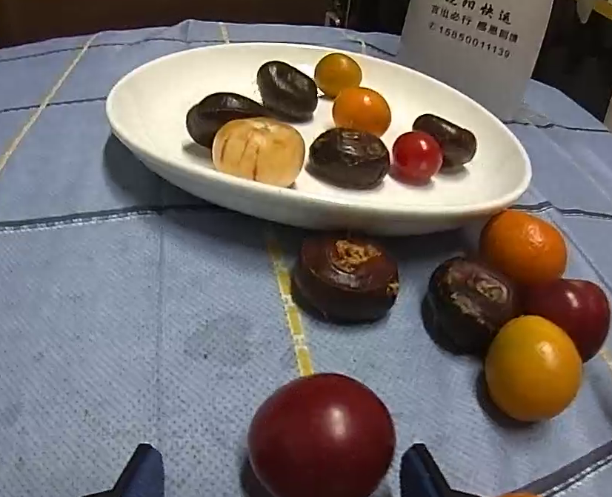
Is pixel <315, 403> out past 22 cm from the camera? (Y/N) N
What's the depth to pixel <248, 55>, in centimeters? approximately 34.8 cm
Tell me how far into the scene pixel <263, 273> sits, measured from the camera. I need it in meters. approximately 0.190 m
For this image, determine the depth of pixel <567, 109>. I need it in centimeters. approximately 50.3 cm
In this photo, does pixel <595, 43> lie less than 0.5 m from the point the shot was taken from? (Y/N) N
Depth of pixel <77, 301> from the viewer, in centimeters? approximately 16.3 cm
